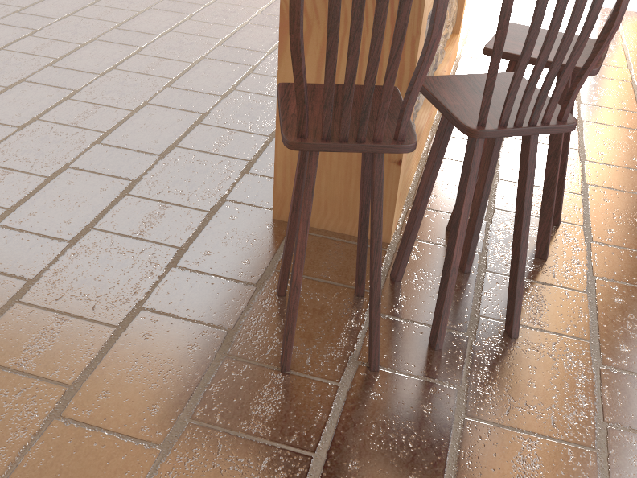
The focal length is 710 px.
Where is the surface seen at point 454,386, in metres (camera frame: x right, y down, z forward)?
(0.45, 0.49, 2.41)

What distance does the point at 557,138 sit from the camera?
281cm

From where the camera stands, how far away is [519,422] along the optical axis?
2.30 m

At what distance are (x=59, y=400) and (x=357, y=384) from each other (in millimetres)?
952

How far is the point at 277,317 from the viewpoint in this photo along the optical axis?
2638 millimetres

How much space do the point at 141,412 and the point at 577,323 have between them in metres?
1.62

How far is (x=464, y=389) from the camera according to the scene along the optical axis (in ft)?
7.88

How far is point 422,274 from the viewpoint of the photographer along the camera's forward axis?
2.91 metres

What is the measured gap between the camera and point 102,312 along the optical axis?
8.52 ft

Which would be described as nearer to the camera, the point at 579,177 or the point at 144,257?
the point at 144,257

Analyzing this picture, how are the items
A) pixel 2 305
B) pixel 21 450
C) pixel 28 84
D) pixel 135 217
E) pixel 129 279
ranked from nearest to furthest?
1. pixel 21 450
2. pixel 2 305
3. pixel 129 279
4. pixel 135 217
5. pixel 28 84

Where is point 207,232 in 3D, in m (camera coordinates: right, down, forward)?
(-0.48, -0.03, 3.06)

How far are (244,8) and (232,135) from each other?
2.30 m

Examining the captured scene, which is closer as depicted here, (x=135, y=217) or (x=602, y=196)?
(x=135, y=217)

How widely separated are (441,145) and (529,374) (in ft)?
2.78

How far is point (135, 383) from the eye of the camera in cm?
233

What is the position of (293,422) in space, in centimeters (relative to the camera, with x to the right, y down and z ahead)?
(-8, 57, 224)

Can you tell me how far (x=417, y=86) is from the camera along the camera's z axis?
187cm

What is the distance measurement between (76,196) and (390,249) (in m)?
1.44

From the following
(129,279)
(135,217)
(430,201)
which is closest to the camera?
(129,279)

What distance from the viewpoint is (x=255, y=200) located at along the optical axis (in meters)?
3.30

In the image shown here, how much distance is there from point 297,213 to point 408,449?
85 cm
